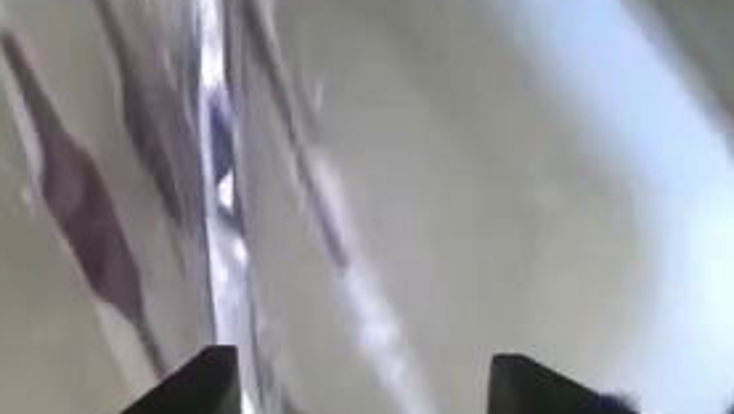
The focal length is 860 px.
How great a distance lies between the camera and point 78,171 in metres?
0.150

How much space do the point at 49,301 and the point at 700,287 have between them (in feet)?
0.409

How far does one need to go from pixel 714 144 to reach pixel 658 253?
0.026 meters

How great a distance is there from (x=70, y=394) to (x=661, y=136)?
0.119m

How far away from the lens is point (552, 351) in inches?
7.66

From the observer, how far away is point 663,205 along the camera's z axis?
0.173 m

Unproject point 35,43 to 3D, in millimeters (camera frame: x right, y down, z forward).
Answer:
(-57, -28, 144)

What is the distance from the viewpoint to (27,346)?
5.88 inches

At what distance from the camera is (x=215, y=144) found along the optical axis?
0.530 feet

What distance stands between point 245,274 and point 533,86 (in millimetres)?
68

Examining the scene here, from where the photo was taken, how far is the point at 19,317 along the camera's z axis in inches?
5.86

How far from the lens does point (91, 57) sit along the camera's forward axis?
0.493 ft

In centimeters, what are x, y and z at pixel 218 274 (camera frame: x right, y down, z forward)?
(-2.9, 1.3, 16.5)

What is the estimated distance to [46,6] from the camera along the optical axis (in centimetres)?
14.4

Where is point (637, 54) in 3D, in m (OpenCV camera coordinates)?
(0.047, -0.027, 0.157)

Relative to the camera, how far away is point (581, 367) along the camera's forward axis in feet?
0.615

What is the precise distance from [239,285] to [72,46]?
2.14 inches
